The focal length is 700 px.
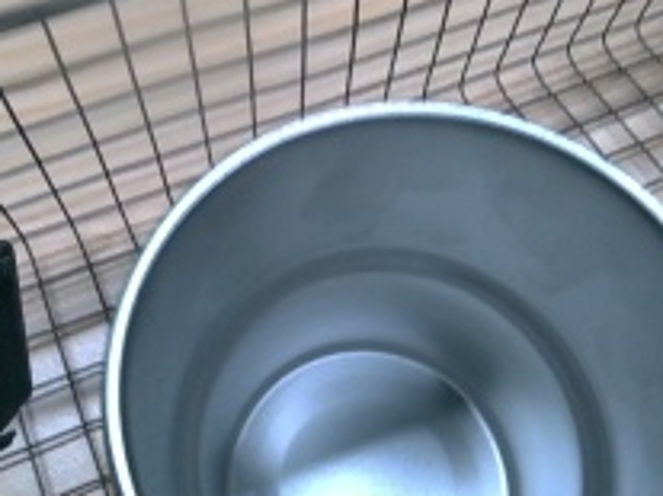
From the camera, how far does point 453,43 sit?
0.220m

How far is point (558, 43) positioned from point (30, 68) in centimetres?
16.5

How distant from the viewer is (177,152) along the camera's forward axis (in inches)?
7.66

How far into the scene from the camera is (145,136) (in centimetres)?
19.7

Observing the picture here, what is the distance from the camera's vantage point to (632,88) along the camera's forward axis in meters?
0.215

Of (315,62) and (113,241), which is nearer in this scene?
(113,241)

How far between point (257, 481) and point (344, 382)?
29 mm

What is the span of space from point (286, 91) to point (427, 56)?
4.7 centimetres

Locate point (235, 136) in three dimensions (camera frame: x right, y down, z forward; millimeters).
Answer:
(-28, -32, 199)

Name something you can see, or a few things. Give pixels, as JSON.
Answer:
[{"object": "plain steel cup", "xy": [433, 369]}]

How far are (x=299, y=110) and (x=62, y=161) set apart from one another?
6.9 cm

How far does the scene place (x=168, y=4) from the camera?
0.723ft

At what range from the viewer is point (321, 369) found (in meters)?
0.161

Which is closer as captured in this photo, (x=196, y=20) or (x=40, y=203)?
(x=40, y=203)

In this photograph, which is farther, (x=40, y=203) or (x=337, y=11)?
(x=337, y=11)

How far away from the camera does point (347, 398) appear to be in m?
0.161

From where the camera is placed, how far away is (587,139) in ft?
0.673

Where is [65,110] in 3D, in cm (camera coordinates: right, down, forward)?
(-7.8, -4.1, 19.9)
